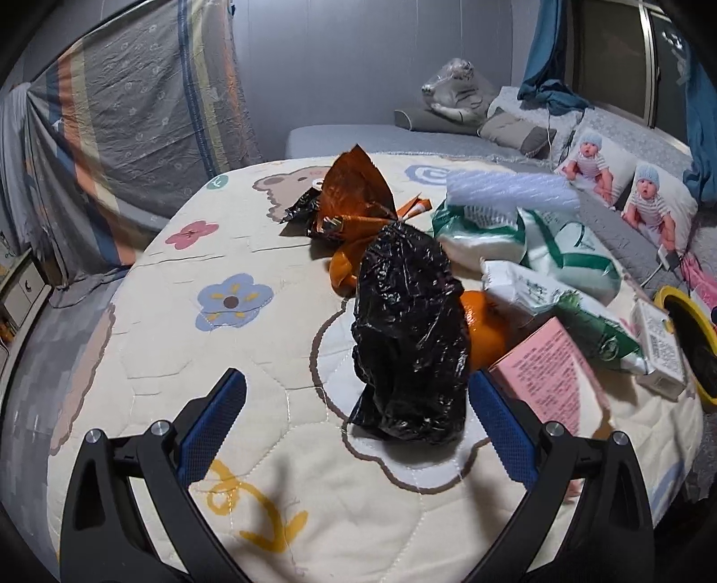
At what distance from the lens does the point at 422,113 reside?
1.58 meters

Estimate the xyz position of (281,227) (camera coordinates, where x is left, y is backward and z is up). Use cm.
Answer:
(9.7, -33.0, 8.0)

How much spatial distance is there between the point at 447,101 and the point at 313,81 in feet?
3.09

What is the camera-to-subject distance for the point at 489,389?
93mm

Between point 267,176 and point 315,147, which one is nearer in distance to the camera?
point 267,176

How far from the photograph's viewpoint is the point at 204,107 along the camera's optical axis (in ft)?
3.23

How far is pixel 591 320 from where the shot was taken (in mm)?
141

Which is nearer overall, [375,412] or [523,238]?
[375,412]

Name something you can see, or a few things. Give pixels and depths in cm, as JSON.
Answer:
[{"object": "pink box", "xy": [547, 377], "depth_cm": 11.8}, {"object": "copper foil wrapper", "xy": [354, 193], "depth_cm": 24.0}, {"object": "quilted tabletop", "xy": [188, 350], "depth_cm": 19.0}, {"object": "crumpled black plastic bag", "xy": [408, 332], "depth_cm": 12.5}]

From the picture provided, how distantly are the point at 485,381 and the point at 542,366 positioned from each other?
57mm

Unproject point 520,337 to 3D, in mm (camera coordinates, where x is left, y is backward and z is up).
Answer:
(-113, -167, -32)

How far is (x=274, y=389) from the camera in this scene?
168 millimetres

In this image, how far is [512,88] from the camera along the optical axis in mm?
1414

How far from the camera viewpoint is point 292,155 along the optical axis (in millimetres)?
1064

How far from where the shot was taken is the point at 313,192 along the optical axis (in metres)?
0.34

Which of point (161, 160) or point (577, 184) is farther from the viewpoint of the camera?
point (161, 160)

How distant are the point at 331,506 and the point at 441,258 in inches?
6.18

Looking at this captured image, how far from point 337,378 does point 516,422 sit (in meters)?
0.12
